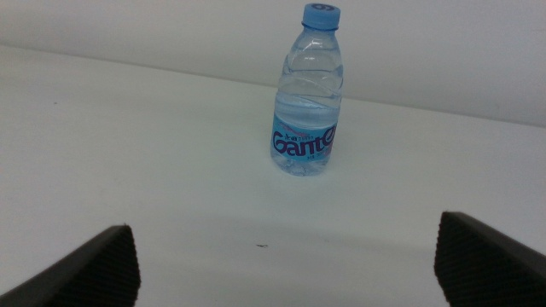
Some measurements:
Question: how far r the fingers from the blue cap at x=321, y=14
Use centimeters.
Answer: ~23.6 centimeters

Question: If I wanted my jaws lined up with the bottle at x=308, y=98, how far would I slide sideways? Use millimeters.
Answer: 25 millimeters to the right

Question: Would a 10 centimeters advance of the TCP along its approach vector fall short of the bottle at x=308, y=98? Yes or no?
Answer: Yes

